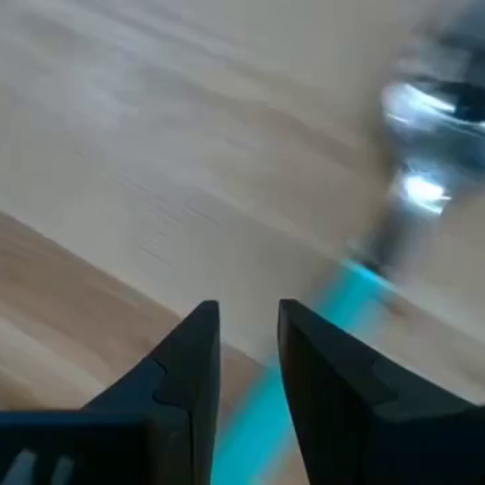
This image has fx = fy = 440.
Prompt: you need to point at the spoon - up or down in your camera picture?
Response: Up

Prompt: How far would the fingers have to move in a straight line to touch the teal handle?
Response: 6.0 centimetres

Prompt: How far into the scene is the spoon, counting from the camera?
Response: 10.6 centimetres

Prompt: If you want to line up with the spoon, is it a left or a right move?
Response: Right

